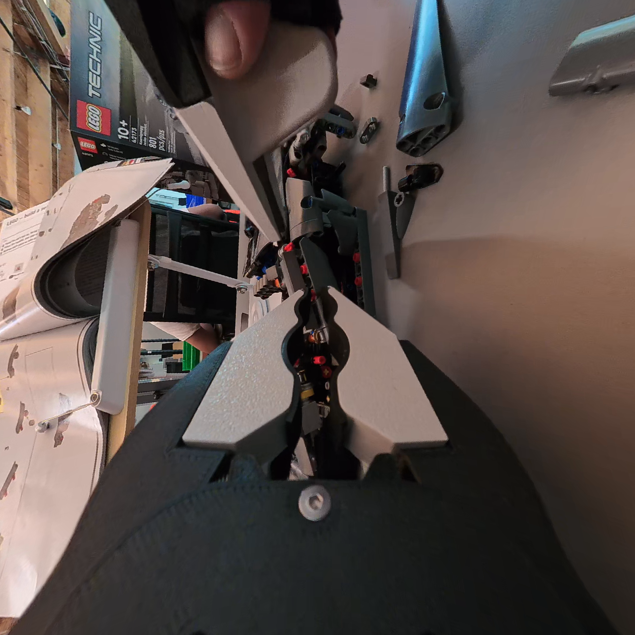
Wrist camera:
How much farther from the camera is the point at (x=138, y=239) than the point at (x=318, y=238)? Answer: Approx. 6 inches
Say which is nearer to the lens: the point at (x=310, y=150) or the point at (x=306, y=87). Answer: The point at (x=306, y=87)
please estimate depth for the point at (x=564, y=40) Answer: Approx. 3 inches
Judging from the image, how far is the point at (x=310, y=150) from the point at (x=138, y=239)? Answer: Approx. 10 inches
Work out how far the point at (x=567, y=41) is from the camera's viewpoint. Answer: Approx. 3 inches
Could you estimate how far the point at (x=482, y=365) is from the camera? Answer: Approx. 4 inches
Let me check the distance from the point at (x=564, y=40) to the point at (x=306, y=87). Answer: Approx. 3 inches
